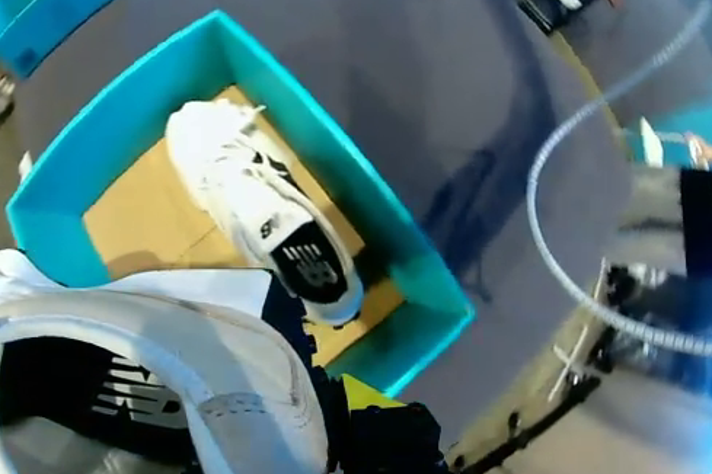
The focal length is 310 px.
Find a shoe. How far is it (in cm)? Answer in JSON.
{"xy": [235, 172], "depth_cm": 26.2}
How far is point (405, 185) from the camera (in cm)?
36.9
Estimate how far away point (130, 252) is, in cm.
33.5
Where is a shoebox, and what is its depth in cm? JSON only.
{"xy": [102, 211], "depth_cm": 33.2}
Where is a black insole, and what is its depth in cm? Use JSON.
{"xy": [309, 265], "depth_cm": 31.1}
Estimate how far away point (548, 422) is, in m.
1.166
